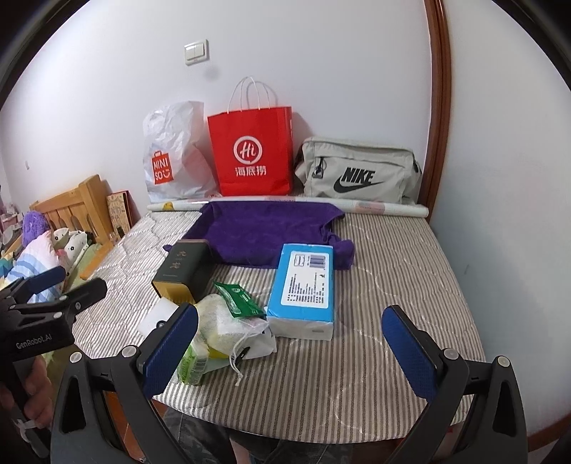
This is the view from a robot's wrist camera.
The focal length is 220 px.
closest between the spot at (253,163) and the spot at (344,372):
spot at (344,372)
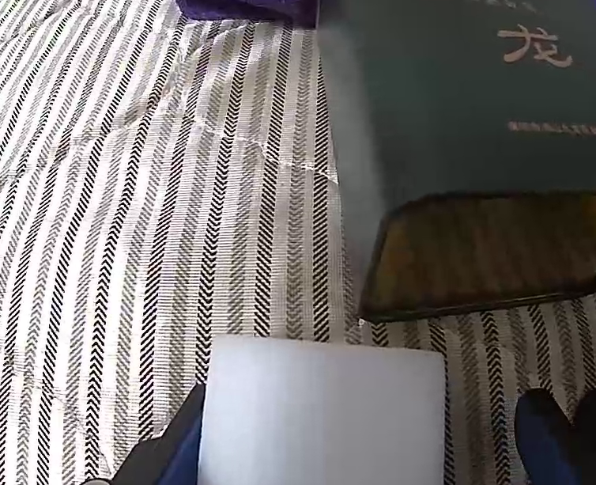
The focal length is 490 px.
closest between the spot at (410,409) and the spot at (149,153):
spot at (410,409)
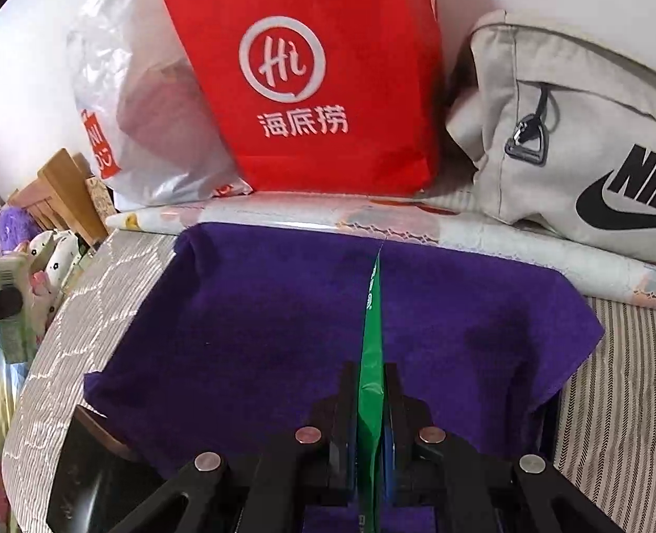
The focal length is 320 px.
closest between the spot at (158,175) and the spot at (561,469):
spot at (561,469)
